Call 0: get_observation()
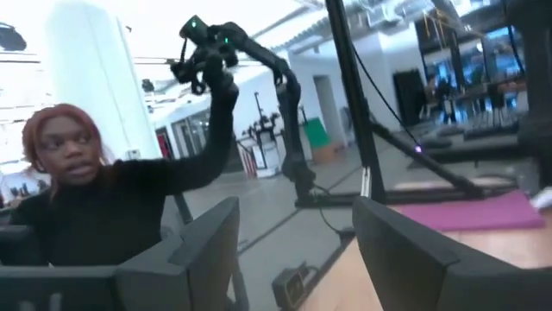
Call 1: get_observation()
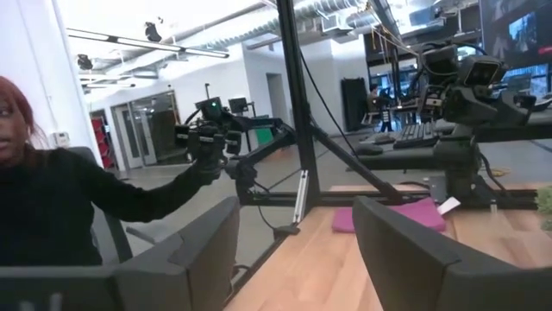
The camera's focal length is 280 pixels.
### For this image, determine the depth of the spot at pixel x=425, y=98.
1.6 ft

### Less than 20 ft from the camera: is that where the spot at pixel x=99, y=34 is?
Yes

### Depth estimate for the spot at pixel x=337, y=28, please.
16.1 ft

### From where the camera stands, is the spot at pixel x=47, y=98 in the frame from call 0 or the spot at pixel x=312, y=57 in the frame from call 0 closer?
The spot at pixel x=47, y=98 in the frame from call 0

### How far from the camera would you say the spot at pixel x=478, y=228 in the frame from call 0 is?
1.7 ft

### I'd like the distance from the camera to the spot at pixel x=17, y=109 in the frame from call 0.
9.6 ft

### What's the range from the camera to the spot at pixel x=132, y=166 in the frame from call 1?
16.7 ft

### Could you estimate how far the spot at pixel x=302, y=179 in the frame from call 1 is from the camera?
2.5 ft

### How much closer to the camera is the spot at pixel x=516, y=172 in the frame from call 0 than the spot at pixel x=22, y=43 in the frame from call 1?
5.4 ft

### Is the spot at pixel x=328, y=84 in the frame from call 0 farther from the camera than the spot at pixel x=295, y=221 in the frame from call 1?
Yes

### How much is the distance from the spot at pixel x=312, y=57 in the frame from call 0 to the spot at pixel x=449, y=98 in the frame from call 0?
7.5 ft

